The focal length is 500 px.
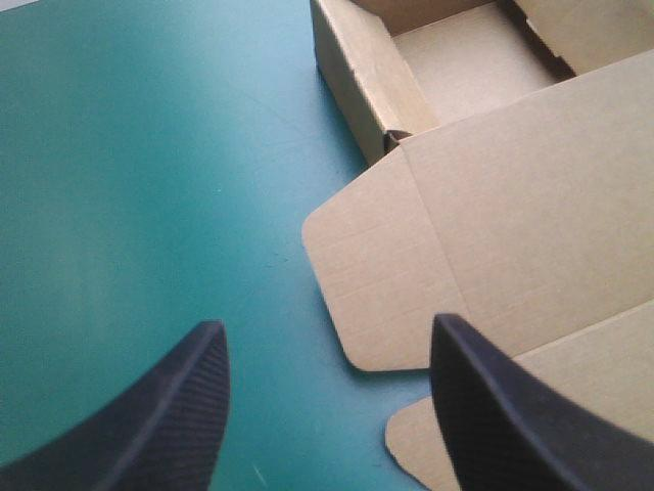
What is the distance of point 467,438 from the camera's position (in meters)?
0.095

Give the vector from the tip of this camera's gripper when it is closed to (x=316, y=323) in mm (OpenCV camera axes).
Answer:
(-7, 56, 309)

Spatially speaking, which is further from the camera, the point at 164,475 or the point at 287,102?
the point at 287,102

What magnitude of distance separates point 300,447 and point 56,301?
25.0 cm

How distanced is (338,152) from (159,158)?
0.592 feet

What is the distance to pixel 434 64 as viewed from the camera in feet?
1.756

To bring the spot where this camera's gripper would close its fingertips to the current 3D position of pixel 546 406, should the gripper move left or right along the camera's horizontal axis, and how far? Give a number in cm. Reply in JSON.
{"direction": "right", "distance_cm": 3.2}

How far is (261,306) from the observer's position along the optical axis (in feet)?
1.438

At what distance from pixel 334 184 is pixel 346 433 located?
0.220 metres

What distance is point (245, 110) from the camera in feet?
1.741

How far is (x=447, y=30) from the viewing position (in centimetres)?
55.4

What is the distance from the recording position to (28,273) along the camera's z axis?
0.465 meters

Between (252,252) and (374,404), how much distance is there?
16.8cm

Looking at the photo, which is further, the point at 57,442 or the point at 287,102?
the point at 287,102

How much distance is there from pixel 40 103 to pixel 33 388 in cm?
30.2

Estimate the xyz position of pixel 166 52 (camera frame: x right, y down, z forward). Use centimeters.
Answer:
(-17.6, -18.9, 57.2)

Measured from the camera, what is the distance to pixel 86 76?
1.850 feet

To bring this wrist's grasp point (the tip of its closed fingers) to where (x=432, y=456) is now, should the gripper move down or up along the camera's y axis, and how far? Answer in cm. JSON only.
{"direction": "down", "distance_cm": 14.0}

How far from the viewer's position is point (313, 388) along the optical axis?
0.406 meters

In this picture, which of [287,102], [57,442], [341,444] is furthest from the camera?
[287,102]

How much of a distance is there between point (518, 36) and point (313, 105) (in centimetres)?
23.3

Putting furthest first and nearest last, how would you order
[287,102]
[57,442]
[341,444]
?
[287,102] → [341,444] → [57,442]

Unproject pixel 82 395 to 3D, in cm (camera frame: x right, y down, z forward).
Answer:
(-19.6, 14.2, 41.5)

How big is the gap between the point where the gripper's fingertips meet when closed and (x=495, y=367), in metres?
0.042

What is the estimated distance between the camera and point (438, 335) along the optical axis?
0.109m

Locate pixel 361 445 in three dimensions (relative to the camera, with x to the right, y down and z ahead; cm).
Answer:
(2.9, 17.1, 38.5)
